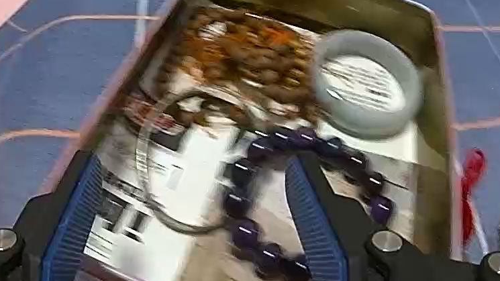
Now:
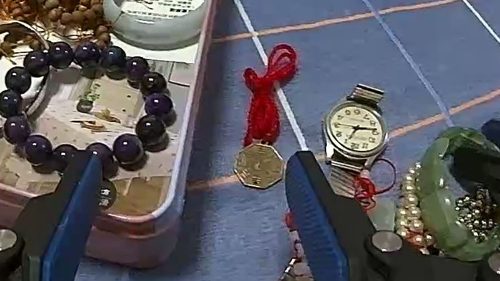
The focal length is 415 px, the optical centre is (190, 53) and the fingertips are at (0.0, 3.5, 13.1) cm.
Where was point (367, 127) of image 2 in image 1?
out of view
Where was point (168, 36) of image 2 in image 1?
[378, 127]
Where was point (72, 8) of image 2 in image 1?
[280, 80]
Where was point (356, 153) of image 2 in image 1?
out of view
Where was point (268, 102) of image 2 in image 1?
[467, 209]
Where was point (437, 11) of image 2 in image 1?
out of view
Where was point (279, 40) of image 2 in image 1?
[469, 140]
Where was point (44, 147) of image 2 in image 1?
[277, 256]
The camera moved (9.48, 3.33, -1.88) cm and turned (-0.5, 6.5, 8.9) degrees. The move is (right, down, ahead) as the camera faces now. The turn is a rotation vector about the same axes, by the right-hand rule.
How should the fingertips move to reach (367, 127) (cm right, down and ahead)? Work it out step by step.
In image 1: out of view, so can't triangulate
Depth ≈ 19.4 cm
Right of the camera ≈ 8.9 cm
Down from the camera ≈ 3.7 cm
From the fingertips = (right, down, depth) - fingertips = (8.9, 3.7, 19.4) - (0.0, 3.5, 13.1) = (8.9, 0.2, 6.3) cm
Between the fingers? no
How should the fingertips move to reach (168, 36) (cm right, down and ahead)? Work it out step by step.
In image 1: (378, 127)
Lens distortion: too large to triangulate
Depth ≈ 23.2 cm
Right of the camera = (x - centre x) · depth / focal length = (168 - 190) · 23.2 / 415 = -1.2 cm
Down from the camera = (y - centre y) · depth / focal length = (36 - 53) · 23.2 / 415 = -1.0 cm
From the fingertips = (right, down, depth) - fingertips = (-1.2, -1.0, 23.2) - (0.0, 3.5, 13.1) = (-1.2, -4.5, 10.1) cm
Between the fingers? no
